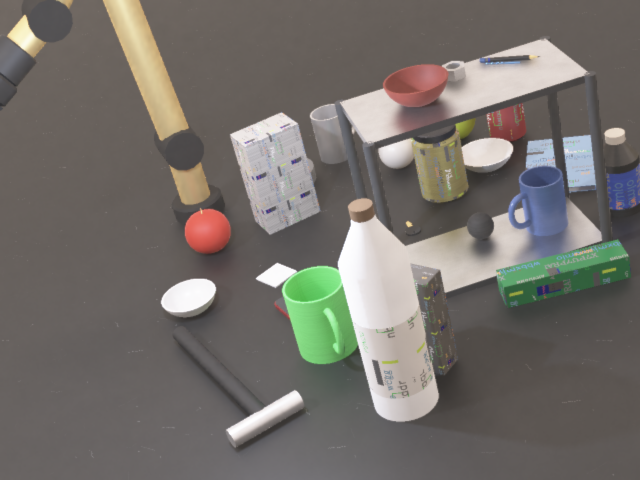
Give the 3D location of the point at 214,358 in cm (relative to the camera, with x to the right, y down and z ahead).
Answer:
(-15.5, 17.4, 166.2)

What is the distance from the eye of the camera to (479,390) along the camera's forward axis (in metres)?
1.509

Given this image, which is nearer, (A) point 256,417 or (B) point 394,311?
(B) point 394,311

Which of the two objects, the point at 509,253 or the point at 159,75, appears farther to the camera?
the point at 159,75

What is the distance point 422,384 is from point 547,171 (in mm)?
474

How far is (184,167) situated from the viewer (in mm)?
2002

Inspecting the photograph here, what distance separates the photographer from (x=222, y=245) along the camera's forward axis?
194.2cm

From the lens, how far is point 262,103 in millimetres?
2450

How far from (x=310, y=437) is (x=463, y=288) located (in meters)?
0.354

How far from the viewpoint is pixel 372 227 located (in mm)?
1368

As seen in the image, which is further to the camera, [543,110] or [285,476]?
[543,110]

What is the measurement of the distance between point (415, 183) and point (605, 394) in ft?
2.188

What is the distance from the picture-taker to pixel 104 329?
6.027 feet

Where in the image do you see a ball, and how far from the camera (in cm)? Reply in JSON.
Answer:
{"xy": [397, 154], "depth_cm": 202.8}

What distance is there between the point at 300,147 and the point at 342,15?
0.949 m

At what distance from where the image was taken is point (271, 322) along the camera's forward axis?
5.737ft

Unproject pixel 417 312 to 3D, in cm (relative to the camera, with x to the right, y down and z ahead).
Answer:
(12.4, 9.2, 143.0)

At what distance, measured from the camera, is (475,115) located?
5.126ft
